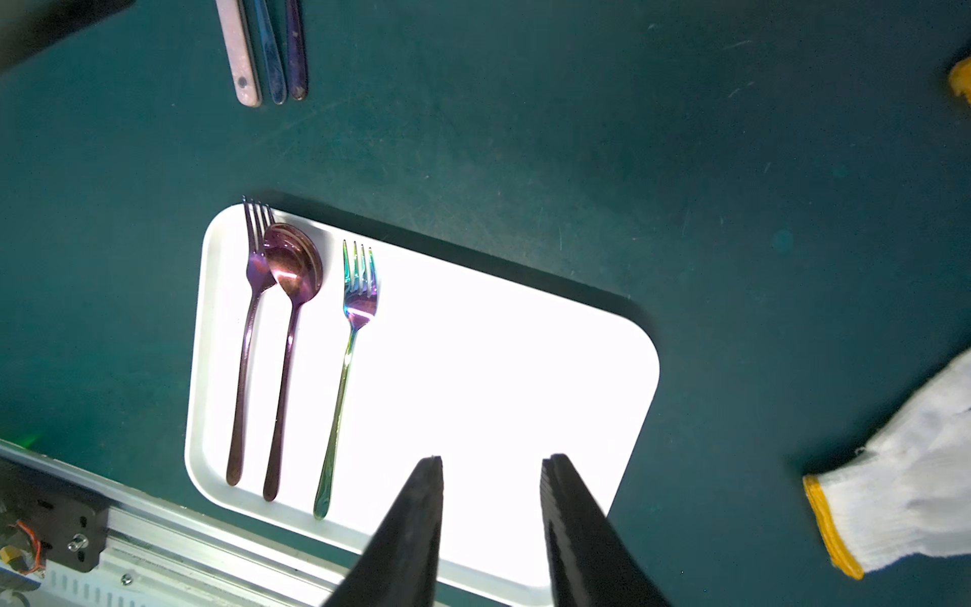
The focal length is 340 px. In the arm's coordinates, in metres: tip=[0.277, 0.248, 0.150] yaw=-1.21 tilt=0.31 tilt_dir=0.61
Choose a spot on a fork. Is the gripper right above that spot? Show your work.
Fork: pixel (362, 287)
Going straight down, the gripper lands at: (508, 340)
Error right in the image ≈ -0.099 m
Error up in the image ≈ 0.033 m
Image right, in the arm's axes = (cos(yaw), sin(yaw)) = (cos(-1.21), sin(-1.21)) = (0.353, -0.936)
Image up, in the arm's axes = (-sin(yaw), cos(yaw)) = (0.936, 0.353)
Move = error right · image right + error up · image up = -0.099 · (0.353, -0.936) + 0.033 · (0.936, 0.353) = (-0.004, 0.104) m
Goal = tip + move = (0.277, 0.248) + (-0.004, 0.104) = (0.273, 0.352) m
Distance to move = √((-0.004)² + 0.104²) = 0.104 m
Lined up (within 0.02 m)? 0.104 ≥ 0.02, so no
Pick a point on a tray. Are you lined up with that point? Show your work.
Tray: pixel (497, 374)
Going straight down, the gripper lands at: (508, 340)
Error right in the image ≈ -0.008 m
Error up in the image ≈ -0.023 m
Image right, in the arm's axes = (cos(yaw), sin(yaw)) = (cos(-1.21), sin(-1.21)) = (0.353, -0.936)
Image up, in the arm's axes = (-sin(yaw), cos(yaw)) = (0.936, 0.353)
Move = error right · image right + error up · image up = -0.008 · (0.353, -0.936) + (-0.023) · (0.936, 0.353) = (-0.024, -0.001) m
Goal = tip + move = (0.277, 0.248) + (-0.024, -0.001) = (0.253, 0.247) m
Distance to move = √((-0.024)² + (-0.001)²) = 0.024 m
Lined up (within 0.02 m)? 0.024 ≥ 0.02, so no
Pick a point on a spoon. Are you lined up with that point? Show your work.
Spoon: pixel (291, 254)
Going straight down, the gripper lands at: (508, 340)
Error right in the image ≈ -0.140 m
Error up in the image ≈ 0.054 m
Image right, in the arm's axes = (cos(yaw), sin(yaw)) = (cos(-1.21), sin(-1.21)) = (0.353, -0.936)
Image up, in the arm's axes = (-sin(yaw), cos(yaw)) = (0.936, 0.353)
Move = error right · image right + error up · image up = -0.140 · (0.353, -0.936) + 0.054 · (0.936, 0.353) = (0.001, 0.150) m
Goal = tip + move = (0.277, 0.248) + (0.001, 0.150) = (0.278, 0.398) m
Distance to move = √(0.001² + 0.150²) = 0.150 m
Lined up (within 0.02 m)? 0.150 ≥ 0.02, so no
